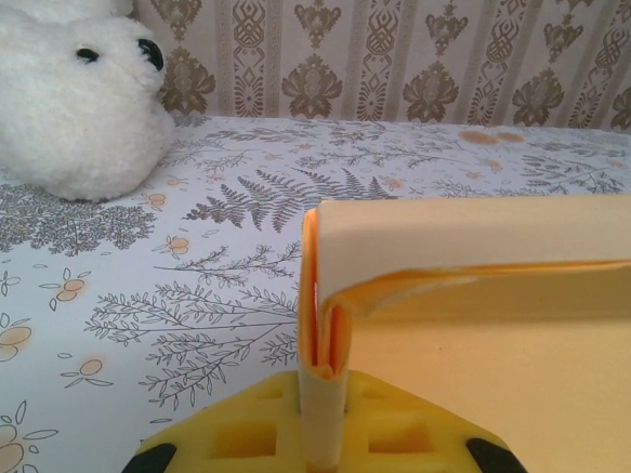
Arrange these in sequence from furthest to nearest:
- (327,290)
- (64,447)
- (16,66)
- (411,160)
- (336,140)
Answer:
(336,140)
(411,160)
(16,66)
(64,447)
(327,290)

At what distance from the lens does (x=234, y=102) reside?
475mm

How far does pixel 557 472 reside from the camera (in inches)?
4.39

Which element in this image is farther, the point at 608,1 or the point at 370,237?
the point at 608,1

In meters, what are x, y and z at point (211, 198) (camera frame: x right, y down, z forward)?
(-0.075, -0.027, 0.303)

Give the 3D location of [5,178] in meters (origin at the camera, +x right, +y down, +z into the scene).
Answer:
(-0.226, -0.043, 0.303)

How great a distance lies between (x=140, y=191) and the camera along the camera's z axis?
30.3cm

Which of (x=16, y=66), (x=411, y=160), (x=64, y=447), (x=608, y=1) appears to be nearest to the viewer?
(x=64, y=447)

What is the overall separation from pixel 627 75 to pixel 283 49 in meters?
0.426

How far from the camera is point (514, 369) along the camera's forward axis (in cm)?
10.4

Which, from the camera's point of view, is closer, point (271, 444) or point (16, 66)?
point (271, 444)

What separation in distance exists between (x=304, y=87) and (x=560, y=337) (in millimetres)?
428

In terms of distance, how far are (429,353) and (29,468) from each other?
5.62 inches

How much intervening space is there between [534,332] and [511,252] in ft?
0.164

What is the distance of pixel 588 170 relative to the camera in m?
0.405

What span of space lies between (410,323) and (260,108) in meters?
0.429

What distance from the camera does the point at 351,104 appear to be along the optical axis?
0.495 meters

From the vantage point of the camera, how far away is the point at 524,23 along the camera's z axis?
0.469 meters

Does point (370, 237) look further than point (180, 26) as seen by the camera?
No

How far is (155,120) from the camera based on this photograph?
286 mm

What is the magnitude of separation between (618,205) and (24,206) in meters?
0.318

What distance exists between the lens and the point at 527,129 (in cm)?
49.4

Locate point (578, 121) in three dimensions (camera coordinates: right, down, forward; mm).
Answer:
(343, -149, 548)
